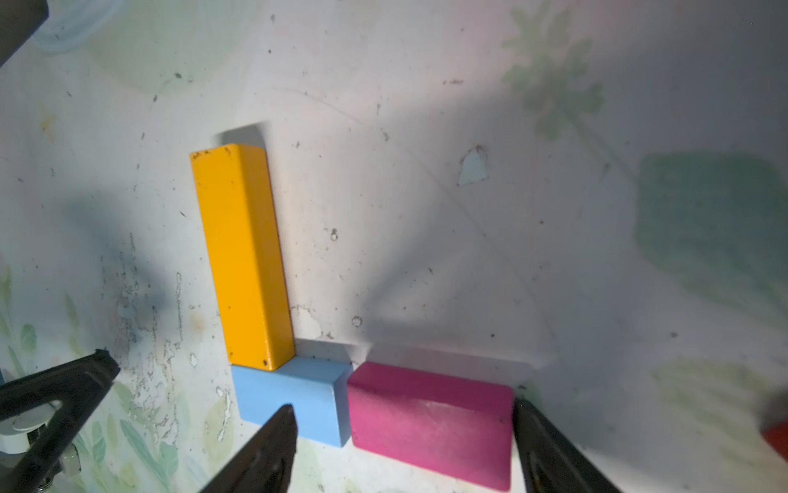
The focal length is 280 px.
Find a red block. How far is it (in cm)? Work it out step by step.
Position in the image: (431, 420)
Endpoints: (349, 410), (511, 439)
Size in the image = √((511 − 349)² + (439 − 410)²) = 165 px
True size ≈ 5.8 cm
Depth = focal length × true size / size in the image = 280 × 5.8 / 165 = 9.8 cm
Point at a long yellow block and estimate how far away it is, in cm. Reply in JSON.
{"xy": [228, 168], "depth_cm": 10.9}
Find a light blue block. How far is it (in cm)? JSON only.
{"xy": [308, 384], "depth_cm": 11.5}
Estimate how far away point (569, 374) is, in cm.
9.0
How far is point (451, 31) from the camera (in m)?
0.085
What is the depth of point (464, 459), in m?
0.094
